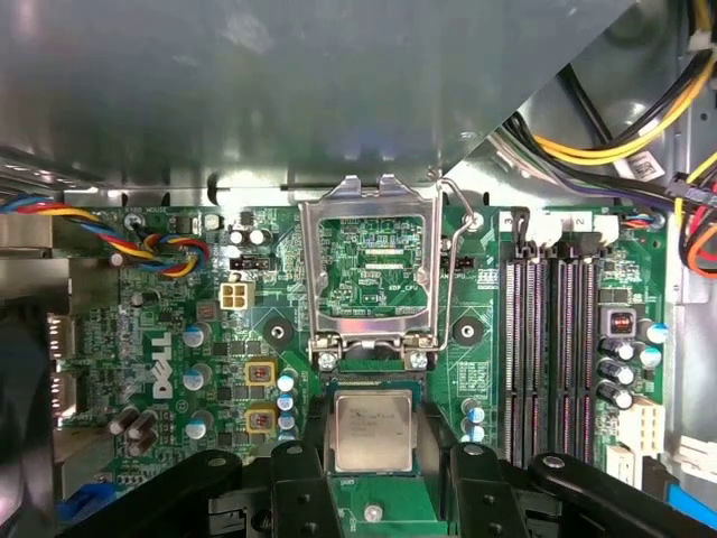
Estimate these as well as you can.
quick q: the load plate at x=310, y=269 under 5 inches from the cam? (Y/N)
=> N
Depth to the motherboard at x=224, y=369, please. Roughly is fine.
=> Estimated at 7 inches.
how far the load plate at x=310, y=269 from the motherboard at x=224, y=369
Roughly is fine.
=> I get 2 inches.
Say the depth of the cpu at x=372, y=433. Roughly is fine.
=> It's 7 inches away.
I wonder if point x=27, y=64 is further away from the camera than the little yellow-topped components at x=261, y=373. (Y/N)
=> N
For this image, is the camera closer to point x=490, y=388 or not, when compared with point x=80, y=75? (Y/N)
=> N
How far is point x=671, y=274 from me, looking through this camera? Roughly is fine.
=> Somewhere near 7 inches.
How far does the camera sit from point x=533, y=140? Roughly is fine.
=> 6 inches, roughly.
